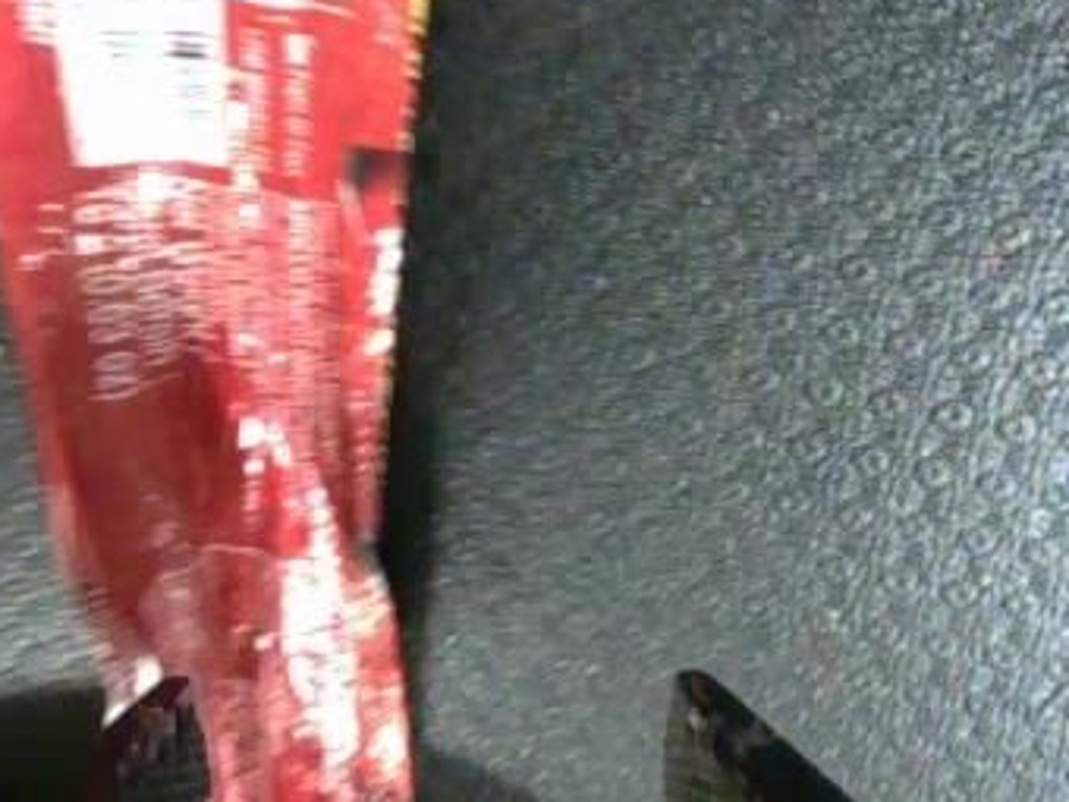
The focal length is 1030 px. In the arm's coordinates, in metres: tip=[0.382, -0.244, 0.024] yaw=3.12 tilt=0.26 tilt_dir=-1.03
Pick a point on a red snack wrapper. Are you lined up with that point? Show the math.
Red snack wrapper: at (205, 275)
Going straight down, the gripper lands at: (462, 619)
Gap right in the image ≈ -0.025 m
Gap up in the image ≈ 0.040 m
Image right, in the arm's axes = (cos(yaw), sin(yaw)) = (cos(3.12), sin(3.12)) = (-1.000, 0.022)
Image up, in the arm's axes = (-sin(yaw), cos(yaw)) = (-0.022, -1.000)
Move = gap right × image right + gap up × image up = -0.025 × (-1.000, 0.022) + 0.040 × (-0.022, -1.000) = (0.024, -0.041) m
Target = tip + move = (0.382, -0.244) + (0.024, -0.041) = (0.406, -0.285) m
Length of the move = √(0.024² + (-0.041)²) = 0.048 m
Lined up (within 0.02 m)? 0.048 ≥ 0.02, so no
